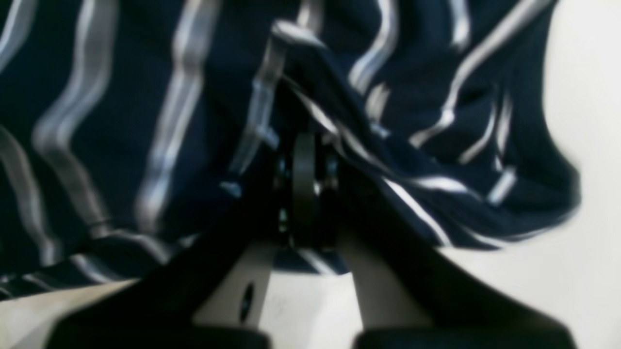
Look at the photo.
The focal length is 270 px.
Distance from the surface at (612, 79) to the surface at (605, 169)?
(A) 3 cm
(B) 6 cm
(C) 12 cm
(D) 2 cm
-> B
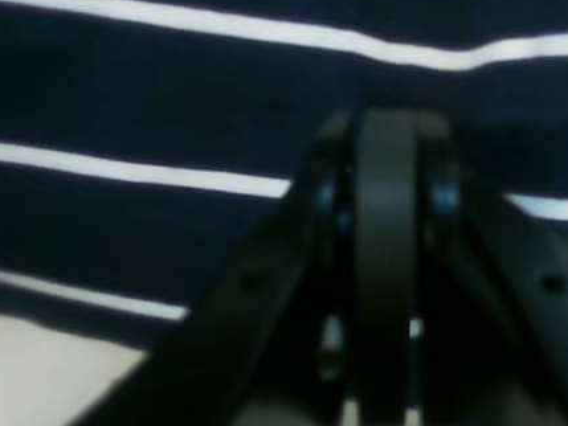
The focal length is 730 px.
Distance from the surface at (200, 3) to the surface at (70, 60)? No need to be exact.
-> 4 cm
